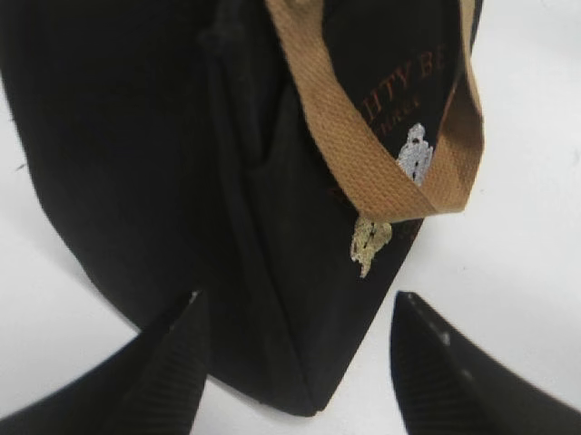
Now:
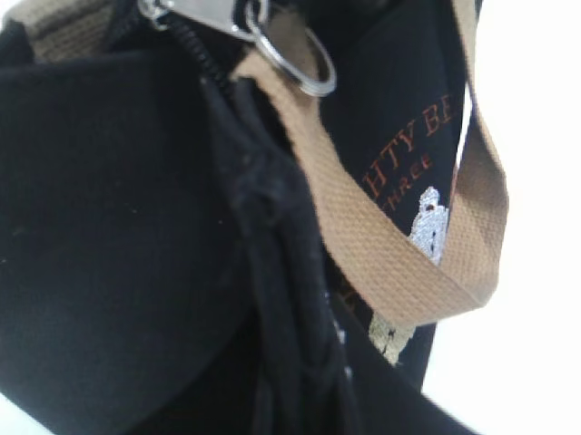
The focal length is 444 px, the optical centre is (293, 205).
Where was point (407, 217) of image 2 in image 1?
[395, 144]
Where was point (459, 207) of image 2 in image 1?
[442, 148]
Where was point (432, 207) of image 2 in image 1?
[417, 141]
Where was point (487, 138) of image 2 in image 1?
[472, 91]
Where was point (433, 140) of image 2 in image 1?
[425, 83]
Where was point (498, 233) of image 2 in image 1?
[474, 171]
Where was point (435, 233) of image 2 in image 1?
[417, 163]
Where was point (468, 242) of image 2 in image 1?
[447, 175]
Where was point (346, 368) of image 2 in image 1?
on the gripper
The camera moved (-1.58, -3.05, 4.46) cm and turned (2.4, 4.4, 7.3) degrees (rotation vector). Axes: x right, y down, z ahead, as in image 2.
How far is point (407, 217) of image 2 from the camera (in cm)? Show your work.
In image 1: (395, 144)
Lens distortion: small
Without the rotation = (395, 144) rotated by (-2.4, -4.4, -7.3) degrees = (352, 153)
Disparity in y = 153 − 217 = -64 px
Pixels from centre = 153 − 205 = -52 px
Depth = (focal length × move down − pixels from centre × move ahead) ÷ disparity = (444 × (-3.05) − (-52) × 4.46) ÷ (-64) = (-1354.2 − (-231.92)) ÷ (-64) = -1122.28 ÷ (-64) = 17.5 cm
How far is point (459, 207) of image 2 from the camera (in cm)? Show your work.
In image 1: (442, 148)
Lens distortion: small
Without the rotation = (442, 148) rotated by (-2.4, -4.4, -7.3) degrees = (397, 152)
Disparity in x = 397 − 459 = -62 px
Pixels from centre = 397 − 293 = 104 px
Depth = (focal length × move right − pixels from centre × move ahead) ÷ disparity = (444 × (-1.58) − 104 × 4.46) ÷ (-62) = (-701.52 − 463.84) ÷ (-62) = -1165.36 ÷ (-62) = 18.8 cm
